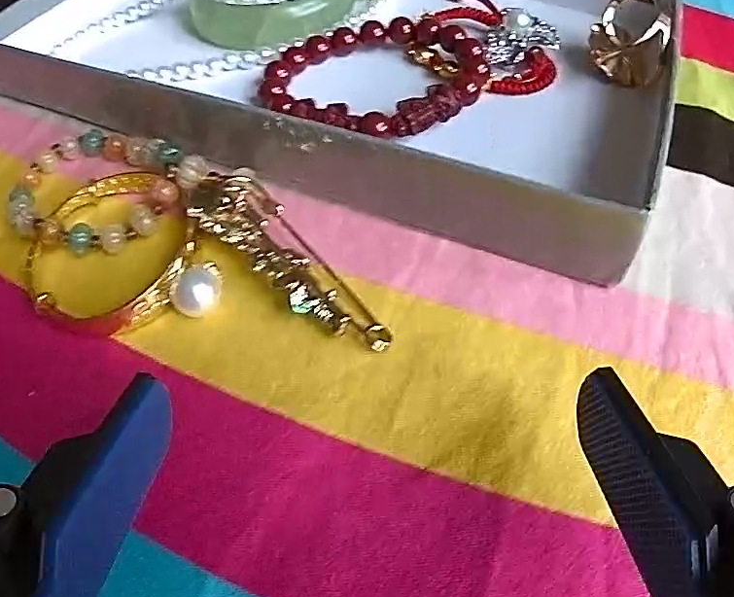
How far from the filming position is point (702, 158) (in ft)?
0.633

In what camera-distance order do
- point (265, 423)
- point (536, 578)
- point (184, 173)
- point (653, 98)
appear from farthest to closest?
point (653, 98) > point (184, 173) > point (265, 423) > point (536, 578)

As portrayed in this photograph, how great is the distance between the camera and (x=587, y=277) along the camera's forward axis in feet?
0.533

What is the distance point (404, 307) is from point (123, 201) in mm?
104

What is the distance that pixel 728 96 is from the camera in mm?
217

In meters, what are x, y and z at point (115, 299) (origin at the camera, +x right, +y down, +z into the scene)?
(-0.074, 0.002, 0.167)

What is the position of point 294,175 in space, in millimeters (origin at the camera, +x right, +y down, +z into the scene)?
(-23, -38, 184)

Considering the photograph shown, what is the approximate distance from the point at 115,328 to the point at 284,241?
5.7cm

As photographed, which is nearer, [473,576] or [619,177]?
[473,576]

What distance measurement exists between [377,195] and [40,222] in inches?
4.50

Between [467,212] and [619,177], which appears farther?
[619,177]

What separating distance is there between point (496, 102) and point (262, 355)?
0.128 m

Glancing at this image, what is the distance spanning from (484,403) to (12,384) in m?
0.131

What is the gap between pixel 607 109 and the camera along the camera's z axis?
0.207 metres

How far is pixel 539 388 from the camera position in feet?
0.480

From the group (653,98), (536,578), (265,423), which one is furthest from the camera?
(653,98)

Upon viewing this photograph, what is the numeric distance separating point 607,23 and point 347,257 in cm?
15.3

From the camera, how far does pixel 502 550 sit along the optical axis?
0.404 ft

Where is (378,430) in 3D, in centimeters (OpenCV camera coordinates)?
(0.3, 3.2, 14.2)

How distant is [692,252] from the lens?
0.552ft

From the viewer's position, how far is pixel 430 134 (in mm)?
201

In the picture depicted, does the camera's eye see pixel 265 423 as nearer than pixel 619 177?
Yes

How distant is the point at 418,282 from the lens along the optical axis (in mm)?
168
